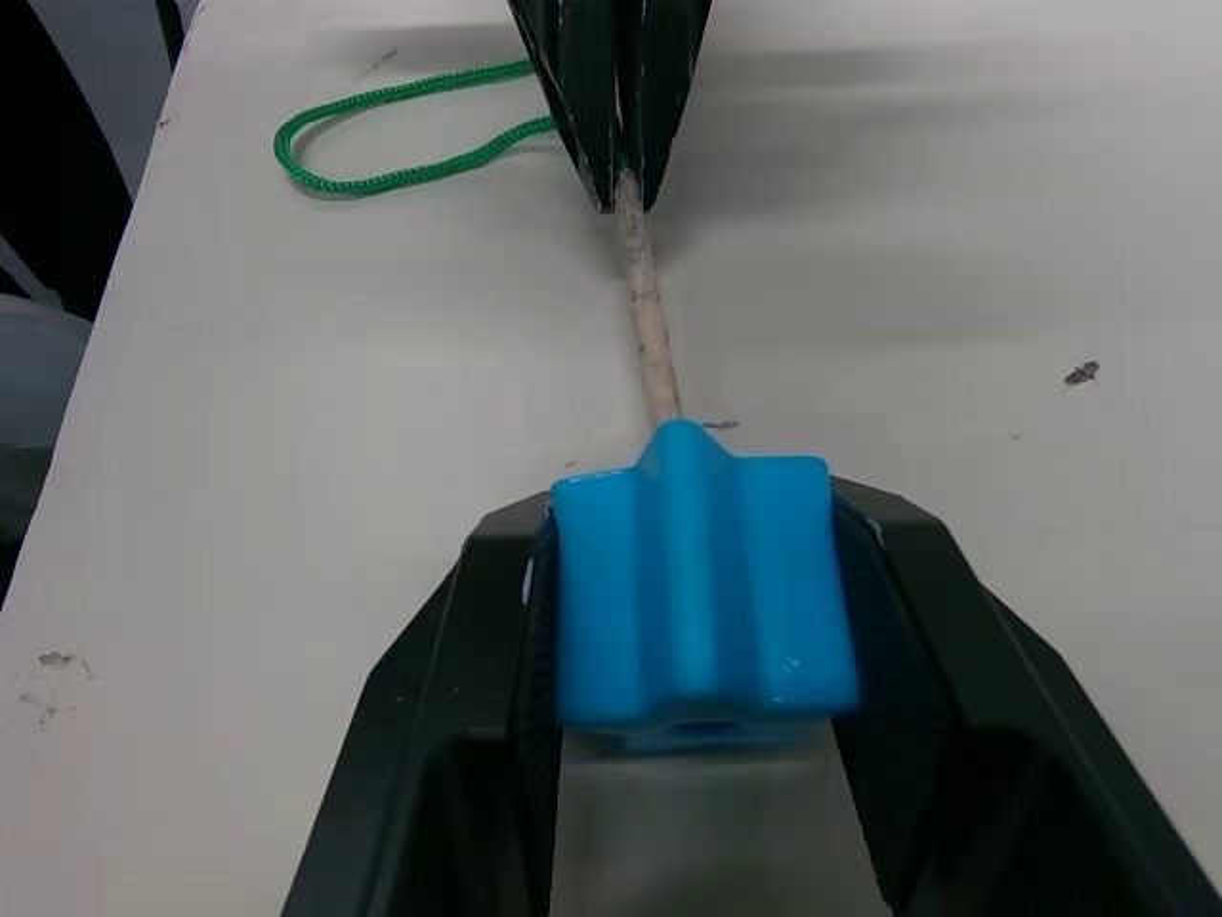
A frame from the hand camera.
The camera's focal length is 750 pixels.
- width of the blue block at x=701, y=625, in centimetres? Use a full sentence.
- The blue block at x=701, y=625 is approximately 2.8 cm in width.
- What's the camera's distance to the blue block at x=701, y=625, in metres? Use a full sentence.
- The blue block at x=701, y=625 has a depth from the camera of 0.070 m.
